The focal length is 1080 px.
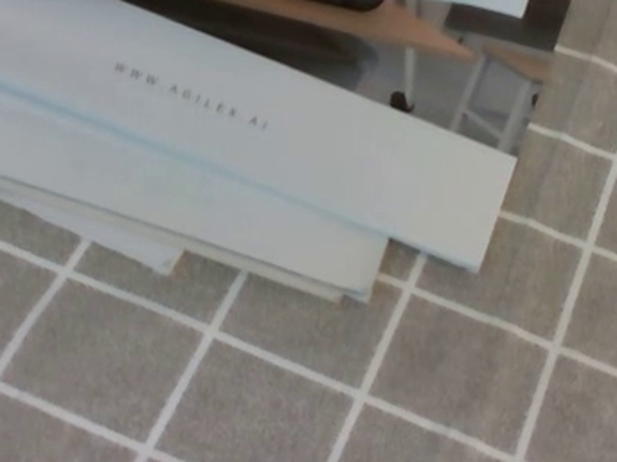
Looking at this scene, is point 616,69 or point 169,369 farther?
point 616,69

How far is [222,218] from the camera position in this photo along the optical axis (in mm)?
330

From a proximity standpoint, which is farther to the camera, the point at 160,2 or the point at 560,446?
the point at 160,2

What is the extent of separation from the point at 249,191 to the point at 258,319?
41mm

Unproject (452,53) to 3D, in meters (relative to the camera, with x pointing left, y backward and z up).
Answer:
(-0.049, -0.365, 0.061)

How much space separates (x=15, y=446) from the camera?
0.298 metres

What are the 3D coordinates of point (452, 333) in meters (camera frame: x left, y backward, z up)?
(-0.043, -0.322, -0.030)

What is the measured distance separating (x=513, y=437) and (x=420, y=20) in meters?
0.146

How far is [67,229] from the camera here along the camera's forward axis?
0.330 metres

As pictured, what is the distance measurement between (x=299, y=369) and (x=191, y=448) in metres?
0.037

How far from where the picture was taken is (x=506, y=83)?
36.2cm

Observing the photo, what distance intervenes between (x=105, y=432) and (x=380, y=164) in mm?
115

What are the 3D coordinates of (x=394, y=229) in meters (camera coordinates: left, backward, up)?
(-0.026, -0.331, 0.001)

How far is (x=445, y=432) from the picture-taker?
1.010ft

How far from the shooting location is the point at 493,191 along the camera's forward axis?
1.121 feet

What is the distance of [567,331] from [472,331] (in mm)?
29

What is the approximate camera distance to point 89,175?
13.14 inches

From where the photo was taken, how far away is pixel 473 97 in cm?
35.7

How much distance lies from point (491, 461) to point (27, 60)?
189mm

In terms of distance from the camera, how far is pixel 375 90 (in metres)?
0.353
